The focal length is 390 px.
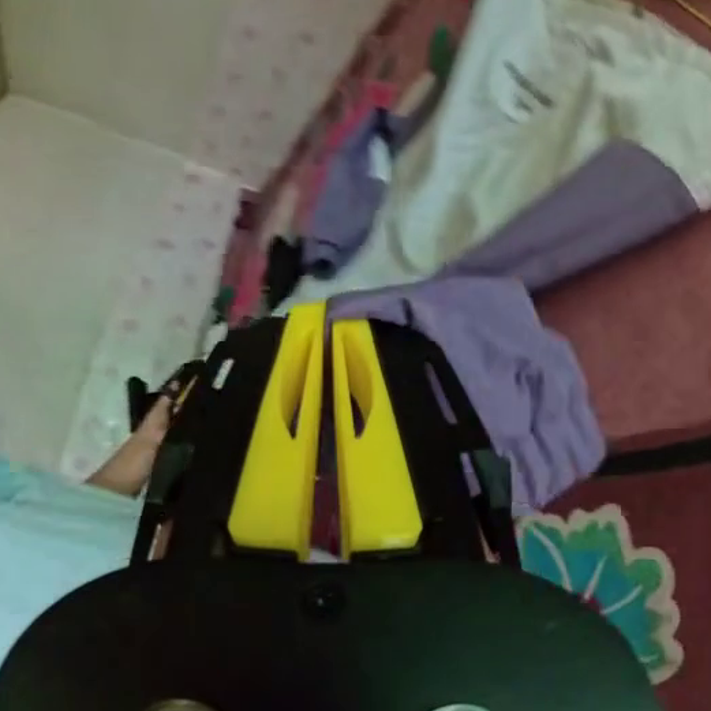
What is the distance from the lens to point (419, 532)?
6.6 centimetres

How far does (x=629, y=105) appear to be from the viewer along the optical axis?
0.655 feet

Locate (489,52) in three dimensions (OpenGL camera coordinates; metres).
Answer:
(0.168, 0.348, -0.353)

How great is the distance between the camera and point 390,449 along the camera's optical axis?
0.254ft

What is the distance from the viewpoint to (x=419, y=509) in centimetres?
6.8

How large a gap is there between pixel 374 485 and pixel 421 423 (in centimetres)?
1.8

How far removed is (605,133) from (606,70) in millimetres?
65

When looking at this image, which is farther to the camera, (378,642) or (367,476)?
(367,476)

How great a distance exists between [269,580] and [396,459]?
0.034 m

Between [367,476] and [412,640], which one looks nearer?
[412,640]

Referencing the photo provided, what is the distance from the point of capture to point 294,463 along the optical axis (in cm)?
7.3

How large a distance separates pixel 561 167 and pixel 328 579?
1.024 feet

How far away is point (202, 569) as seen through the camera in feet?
0.167

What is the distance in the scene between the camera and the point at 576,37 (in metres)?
0.243

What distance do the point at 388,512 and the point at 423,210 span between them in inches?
15.47

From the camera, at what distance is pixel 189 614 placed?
0.045 m

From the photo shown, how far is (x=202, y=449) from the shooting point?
0.073 m

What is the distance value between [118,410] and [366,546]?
2.062 m

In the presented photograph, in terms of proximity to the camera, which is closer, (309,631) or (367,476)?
(309,631)

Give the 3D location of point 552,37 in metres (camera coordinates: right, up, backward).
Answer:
(0.204, 0.302, -0.271)

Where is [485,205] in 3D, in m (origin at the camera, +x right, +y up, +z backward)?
(0.119, 0.132, -0.321)
